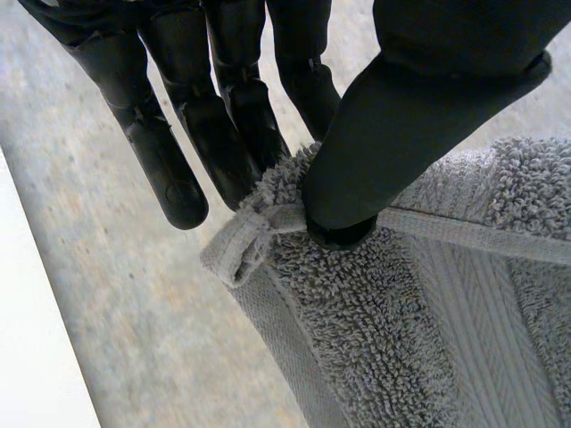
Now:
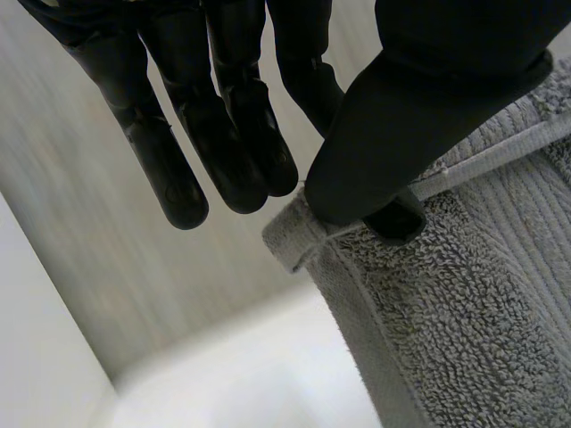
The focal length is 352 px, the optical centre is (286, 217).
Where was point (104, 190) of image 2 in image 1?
[177, 378]
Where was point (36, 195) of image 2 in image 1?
[115, 387]
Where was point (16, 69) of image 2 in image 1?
[112, 272]
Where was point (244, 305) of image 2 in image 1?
out of view
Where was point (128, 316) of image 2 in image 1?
out of view
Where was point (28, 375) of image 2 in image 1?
out of view
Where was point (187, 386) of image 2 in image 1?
out of view
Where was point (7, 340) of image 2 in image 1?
out of view
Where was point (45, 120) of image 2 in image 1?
[130, 314]
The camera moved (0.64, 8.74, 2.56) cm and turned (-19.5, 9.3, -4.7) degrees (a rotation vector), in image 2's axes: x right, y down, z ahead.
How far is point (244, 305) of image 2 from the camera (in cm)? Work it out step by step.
Match in image 1: out of view, so can't triangulate
Depth by eye ≈ 62.2 cm
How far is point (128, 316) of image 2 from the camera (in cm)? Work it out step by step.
Match in image 1: out of view, so can't triangulate
Depth by eye ≈ 58.4 cm
